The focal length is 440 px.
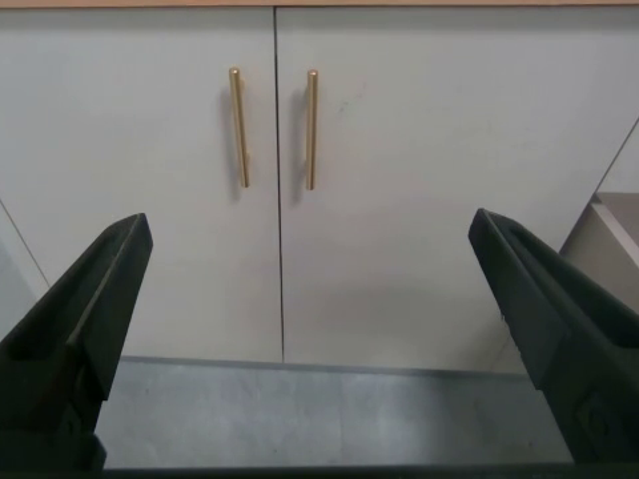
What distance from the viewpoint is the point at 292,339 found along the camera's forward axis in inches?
30.87

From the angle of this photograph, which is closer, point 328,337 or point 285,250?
point 285,250

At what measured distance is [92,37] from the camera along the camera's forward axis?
41.5cm

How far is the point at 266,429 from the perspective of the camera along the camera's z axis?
0.832 metres

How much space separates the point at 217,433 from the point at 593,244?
0.710 m

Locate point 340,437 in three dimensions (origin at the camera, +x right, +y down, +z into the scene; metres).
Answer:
(0.037, 0.386, 0.836)

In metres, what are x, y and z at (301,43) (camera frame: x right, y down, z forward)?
(-0.020, -0.196, 0.430)

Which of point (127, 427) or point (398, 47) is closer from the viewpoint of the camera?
point (398, 47)

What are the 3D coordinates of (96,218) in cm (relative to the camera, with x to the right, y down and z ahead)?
(-31.4, -2.9, 57.4)

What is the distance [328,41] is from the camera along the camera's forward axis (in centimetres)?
43.1

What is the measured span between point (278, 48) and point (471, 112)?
0.733 feet

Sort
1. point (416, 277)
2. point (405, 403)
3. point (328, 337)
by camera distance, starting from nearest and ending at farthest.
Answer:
point (416, 277), point (328, 337), point (405, 403)

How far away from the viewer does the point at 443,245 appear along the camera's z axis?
629 mm

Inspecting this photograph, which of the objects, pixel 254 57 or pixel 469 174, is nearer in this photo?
pixel 254 57

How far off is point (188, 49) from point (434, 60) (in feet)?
0.825

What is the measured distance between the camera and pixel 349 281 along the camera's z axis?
0.677m

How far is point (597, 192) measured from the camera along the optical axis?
1.882 feet

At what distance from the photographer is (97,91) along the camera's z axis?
45.3 centimetres

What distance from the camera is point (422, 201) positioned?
1.884 ft

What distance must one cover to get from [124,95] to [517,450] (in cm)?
91.1

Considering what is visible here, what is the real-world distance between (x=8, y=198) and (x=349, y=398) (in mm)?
712

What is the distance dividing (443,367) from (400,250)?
0.343m

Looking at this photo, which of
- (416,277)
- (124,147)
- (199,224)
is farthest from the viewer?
(416,277)
